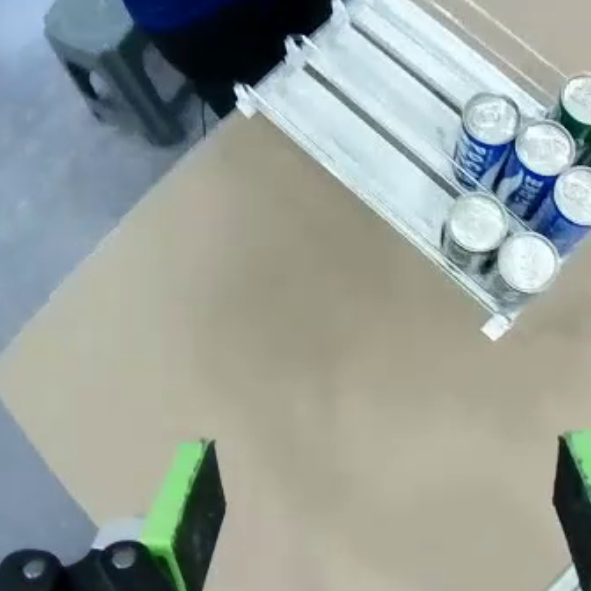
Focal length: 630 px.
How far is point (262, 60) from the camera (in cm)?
91.0
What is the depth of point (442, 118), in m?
0.678
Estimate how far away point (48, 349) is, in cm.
63.6
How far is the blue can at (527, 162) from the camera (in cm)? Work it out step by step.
Real span ≈ 4.5 cm
Opposite edges: (511, 150), (554, 182)
Apparent span = sqrt((554 - 511)^2 + (182 - 150)^2) = 54 px
Depth = focal length * real span / apparent span = 630 * 4.5 / 54 = 52.5 cm
